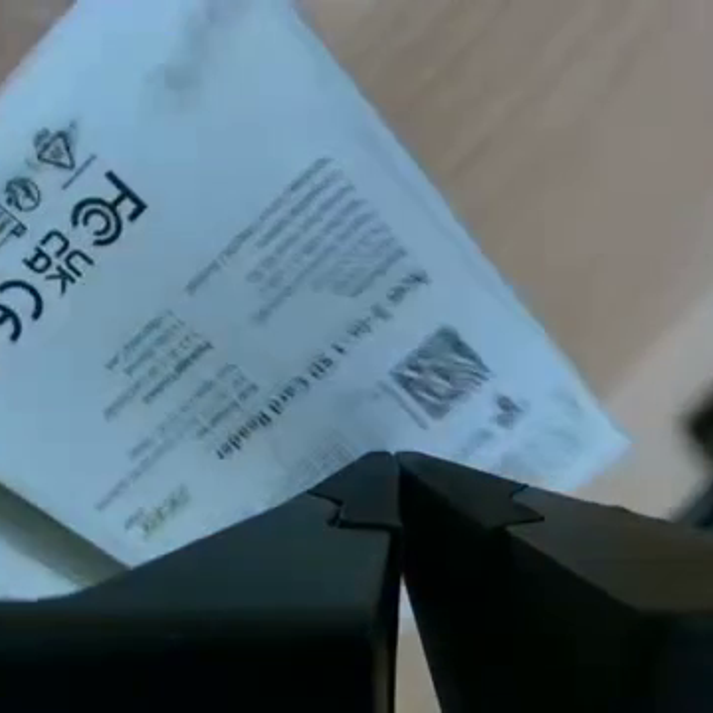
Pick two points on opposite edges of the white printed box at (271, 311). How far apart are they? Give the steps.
True span: about 8.4 cm
Edge pixels: (75, 530), (409, 159)
Span in the image = sqrt((409 - 75)^2 + (530 - 159)^2) = 499 px
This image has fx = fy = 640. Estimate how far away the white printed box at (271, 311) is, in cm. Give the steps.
Depth = focal length * true span / span in the image = 640 * 8.4 / 499 = 10.8 cm
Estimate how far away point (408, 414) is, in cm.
11.6
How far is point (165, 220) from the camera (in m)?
0.096
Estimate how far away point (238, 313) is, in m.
0.103
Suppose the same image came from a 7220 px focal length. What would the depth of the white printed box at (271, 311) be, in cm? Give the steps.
Depth = focal length * true span / span in the image = 7220 * 8.4 / 499 = 121.5 cm
